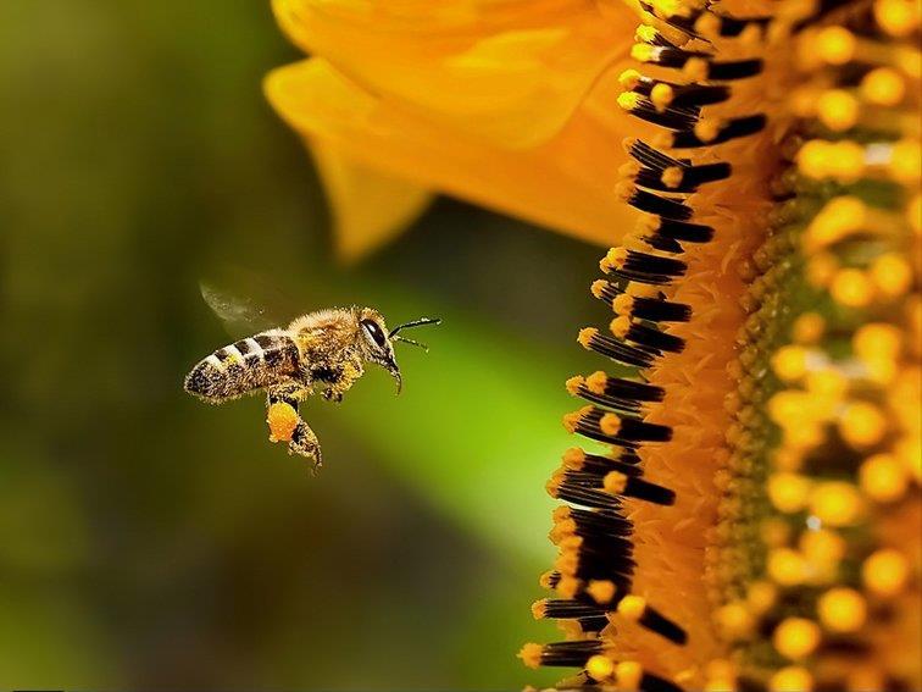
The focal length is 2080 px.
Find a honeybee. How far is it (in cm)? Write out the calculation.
Position in the image: (296, 364)
Endpoints: (187, 388), (438, 322)
Apparent span = √((438 − 187)² + (388 − 322)²) = 260 px
True span ≈ 1.4 cm
Distance from the camera = focal length × true span / apparent span = 2080 × 1.4 / 260 = 11.2 cm
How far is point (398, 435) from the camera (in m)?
0.151
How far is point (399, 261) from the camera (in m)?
0.149
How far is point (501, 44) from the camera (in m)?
0.119
